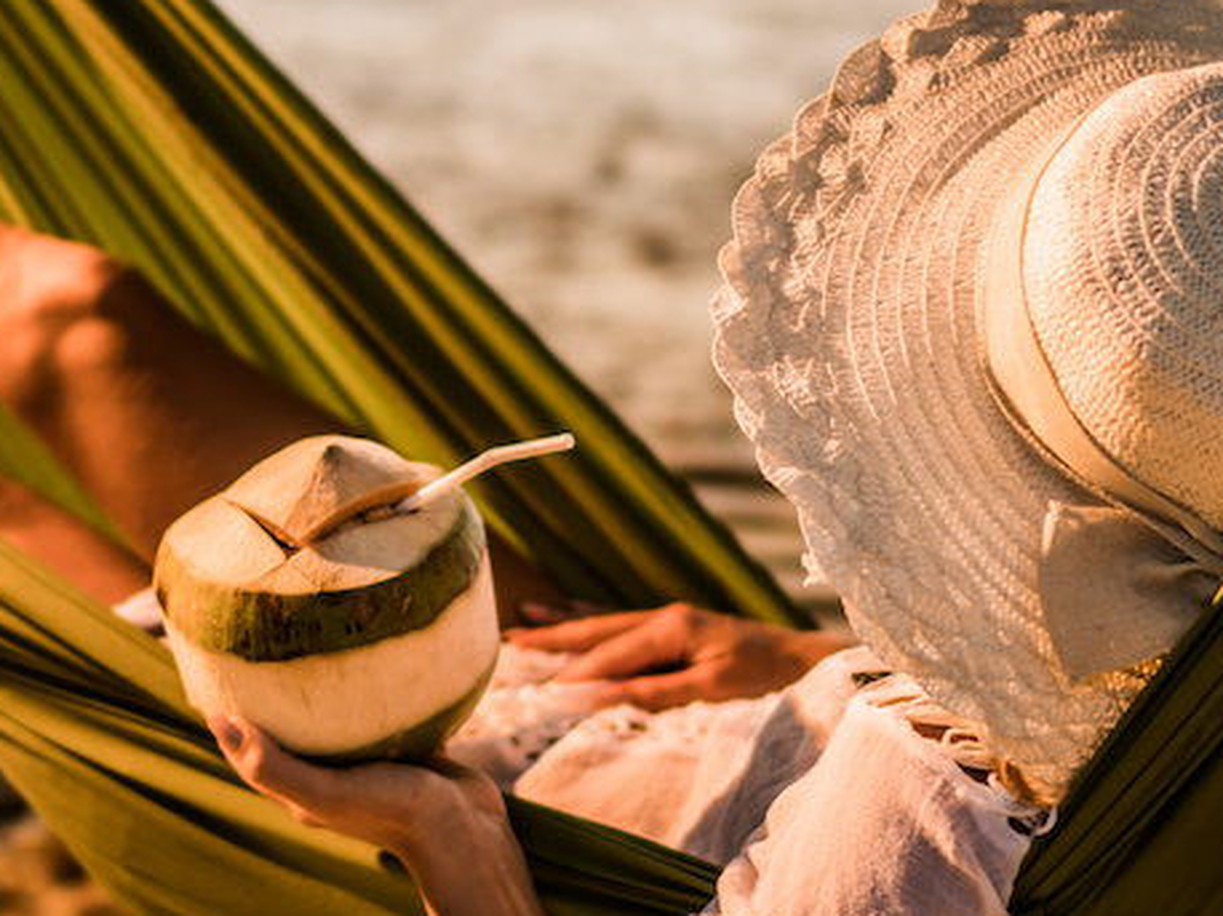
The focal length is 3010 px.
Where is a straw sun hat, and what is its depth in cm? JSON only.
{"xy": [1074, 319], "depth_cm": 132.6}
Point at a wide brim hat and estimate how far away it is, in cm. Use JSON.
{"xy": [914, 313], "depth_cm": 143.0}
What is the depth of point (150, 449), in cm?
181.1
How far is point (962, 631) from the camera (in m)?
1.381
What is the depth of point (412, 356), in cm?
206.7
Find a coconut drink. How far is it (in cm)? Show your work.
Pixel: (335, 599)
Opposite edges: (166, 620), (490, 580)
Size in pixels = √((490 - 166)² + (620 - 580)²) = 326 px
Physical size ≈ 15.0 cm
Depth = focal length · physical size / size in pixels = 3010 · 15.0 / 326 = 138.5 cm
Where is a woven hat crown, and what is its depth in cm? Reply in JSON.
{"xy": [1221, 281], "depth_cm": 132.3}
